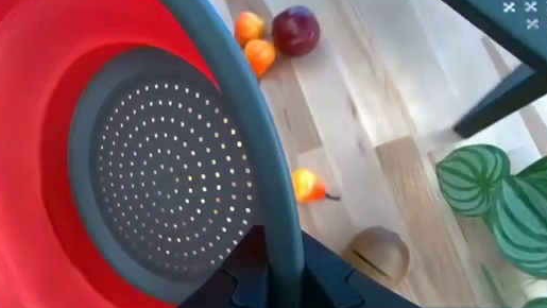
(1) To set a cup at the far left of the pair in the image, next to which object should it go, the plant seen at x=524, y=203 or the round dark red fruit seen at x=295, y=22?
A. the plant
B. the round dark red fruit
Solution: B. the round dark red fruit
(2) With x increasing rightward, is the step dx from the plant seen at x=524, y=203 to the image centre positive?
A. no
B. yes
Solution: A. no
